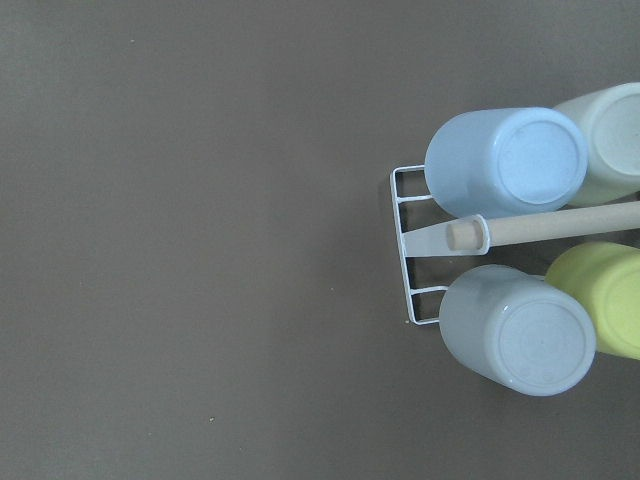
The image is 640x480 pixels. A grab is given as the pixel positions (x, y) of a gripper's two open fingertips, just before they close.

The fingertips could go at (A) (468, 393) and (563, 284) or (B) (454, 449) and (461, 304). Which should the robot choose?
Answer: A

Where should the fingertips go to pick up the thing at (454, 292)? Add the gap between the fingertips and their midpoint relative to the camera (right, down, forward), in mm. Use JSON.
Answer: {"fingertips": [[490, 399], [528, 264]], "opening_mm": 81, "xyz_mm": [109, 51, 268]}

